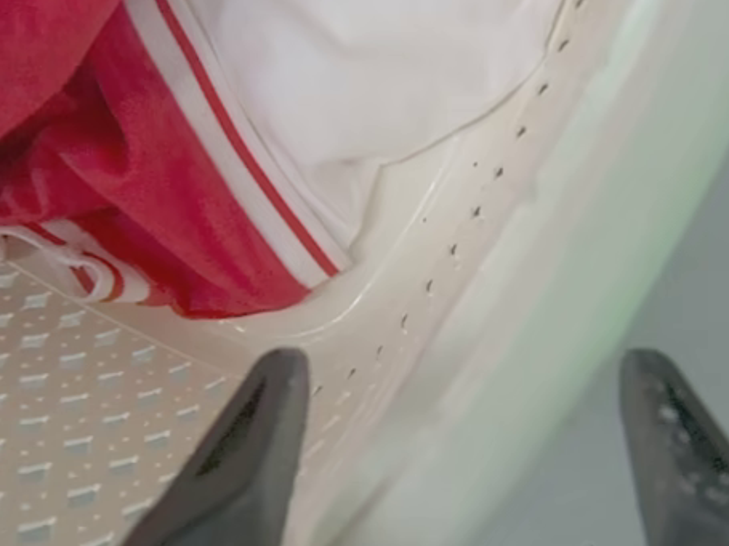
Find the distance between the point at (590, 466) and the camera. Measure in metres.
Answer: 0.238
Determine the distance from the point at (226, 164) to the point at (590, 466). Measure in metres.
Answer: 0.144
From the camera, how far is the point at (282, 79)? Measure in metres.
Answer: 0.244
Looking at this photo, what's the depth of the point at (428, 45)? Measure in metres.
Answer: 0.240
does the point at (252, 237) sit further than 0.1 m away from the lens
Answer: Yes
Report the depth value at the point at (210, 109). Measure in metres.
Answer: 0.239
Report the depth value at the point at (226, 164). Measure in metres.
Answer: 0.240
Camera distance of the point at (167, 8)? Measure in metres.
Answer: 0.237
